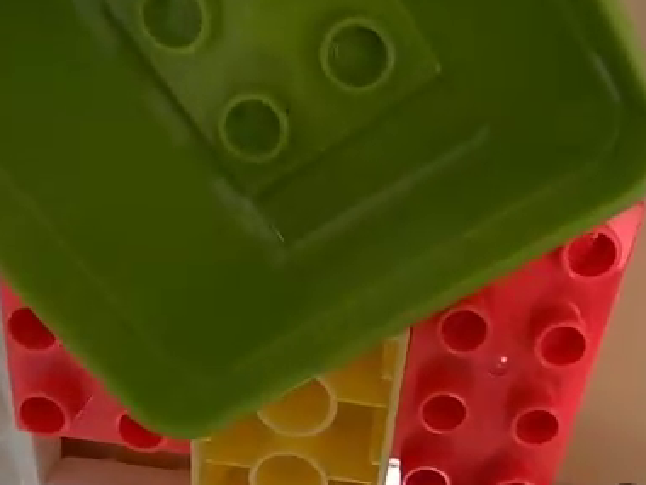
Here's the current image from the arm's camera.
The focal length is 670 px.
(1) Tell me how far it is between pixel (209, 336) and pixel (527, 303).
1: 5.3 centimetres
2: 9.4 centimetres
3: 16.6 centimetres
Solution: 1: 5.3 centimetres
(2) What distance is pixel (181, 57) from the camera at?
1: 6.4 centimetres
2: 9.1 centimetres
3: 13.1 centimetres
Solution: 2: 9.1 centimetres
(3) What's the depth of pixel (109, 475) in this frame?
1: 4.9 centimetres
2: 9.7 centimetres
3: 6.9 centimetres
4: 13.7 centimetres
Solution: 4: 13.7 centimetres
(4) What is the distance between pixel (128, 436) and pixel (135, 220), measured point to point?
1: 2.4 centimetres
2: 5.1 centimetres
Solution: 2: 5.1 centimetres
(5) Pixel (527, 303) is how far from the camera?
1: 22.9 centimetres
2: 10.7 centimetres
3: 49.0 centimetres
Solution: 2: 10.7 centimetres
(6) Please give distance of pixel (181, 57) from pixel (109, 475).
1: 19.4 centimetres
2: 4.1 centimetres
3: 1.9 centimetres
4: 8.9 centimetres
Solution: 4: 8.9 centimetres
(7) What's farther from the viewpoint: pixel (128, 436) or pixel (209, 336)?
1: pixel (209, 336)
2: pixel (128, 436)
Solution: 2: pixel (128, 436)
